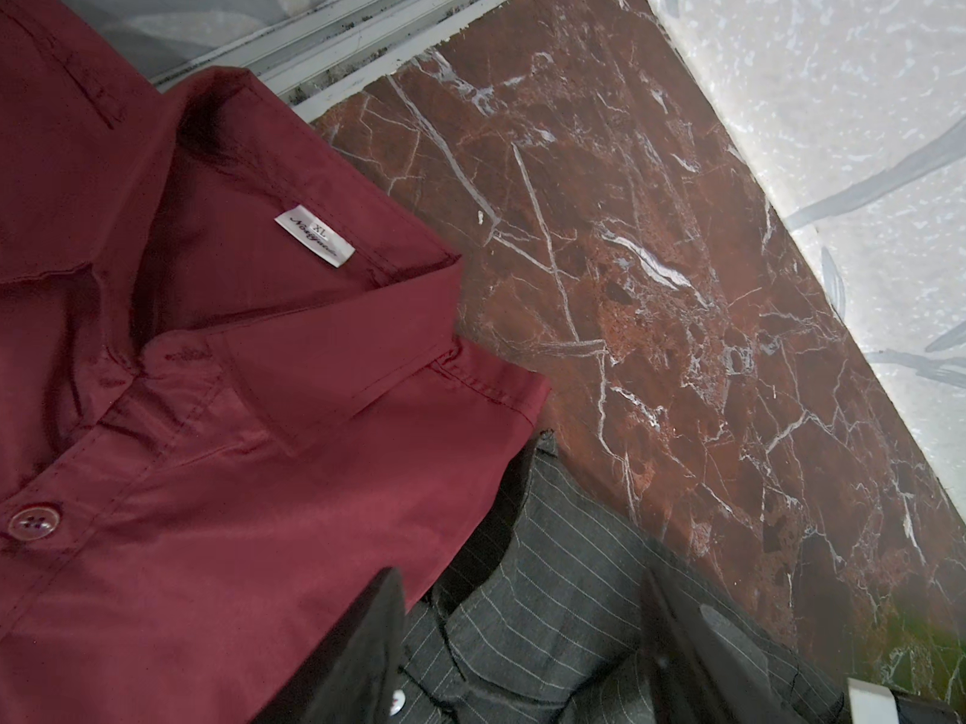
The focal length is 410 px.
which way does the maroon shirt at (232, 428) need to move to get to the maroon button? left or right?
Left.
The maroon button stays where it is. Does the white size label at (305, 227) need to be moved left or right to reach it?
Left.
If the robot picked up the white size label, which way would it have to carry it in the image to reach the maroon shirt at (232, 428), down or up?
Down.
Starting at the white size label in the picture, would you move down or up to reach the maroon button?
Down.
